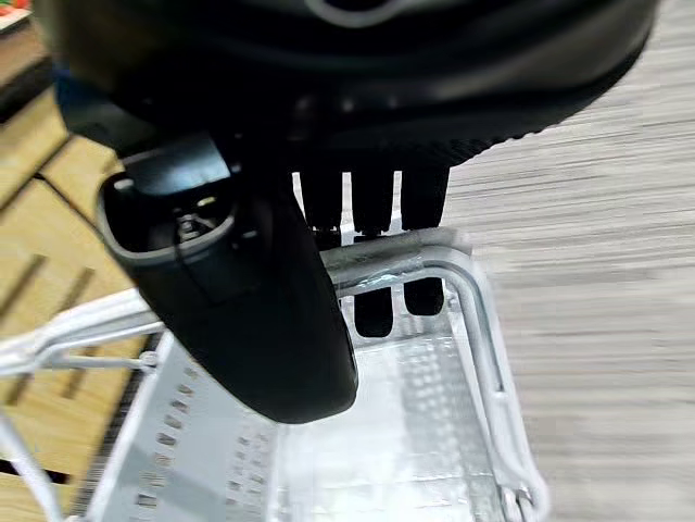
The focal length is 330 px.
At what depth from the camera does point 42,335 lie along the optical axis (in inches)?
5.03

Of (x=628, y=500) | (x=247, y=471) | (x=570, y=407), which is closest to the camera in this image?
(x=247, y=471)

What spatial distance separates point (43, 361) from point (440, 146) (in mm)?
174

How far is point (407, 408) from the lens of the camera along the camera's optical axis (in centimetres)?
36.8

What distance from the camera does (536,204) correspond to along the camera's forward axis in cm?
93.7

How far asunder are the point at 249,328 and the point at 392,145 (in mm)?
44

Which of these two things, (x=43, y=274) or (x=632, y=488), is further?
(x=43, y=274)

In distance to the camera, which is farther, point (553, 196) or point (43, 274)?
point (553, 196)

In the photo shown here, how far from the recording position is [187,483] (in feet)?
0.859

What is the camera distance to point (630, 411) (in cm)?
56.8

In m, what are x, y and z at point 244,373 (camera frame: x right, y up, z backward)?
(-0.022, -0.022, -0.070)

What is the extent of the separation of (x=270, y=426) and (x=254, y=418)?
0.97 inches

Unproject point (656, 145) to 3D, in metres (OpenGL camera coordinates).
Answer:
(0.924, 0.376, -0.966)

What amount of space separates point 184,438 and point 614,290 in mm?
854

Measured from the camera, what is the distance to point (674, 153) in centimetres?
92.4

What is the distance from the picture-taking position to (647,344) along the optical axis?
24.77 inches

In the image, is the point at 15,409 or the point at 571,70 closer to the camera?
the point at 571,70

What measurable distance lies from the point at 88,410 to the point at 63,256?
309 mm

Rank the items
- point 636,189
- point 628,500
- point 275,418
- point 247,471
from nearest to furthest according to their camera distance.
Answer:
point 275,418
point 247,471
point 628,500
point 636,189

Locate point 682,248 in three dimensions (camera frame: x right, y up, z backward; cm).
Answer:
(76.5, 5.2, -73.7)

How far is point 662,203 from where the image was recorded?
0.830 meters

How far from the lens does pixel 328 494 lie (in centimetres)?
33.2
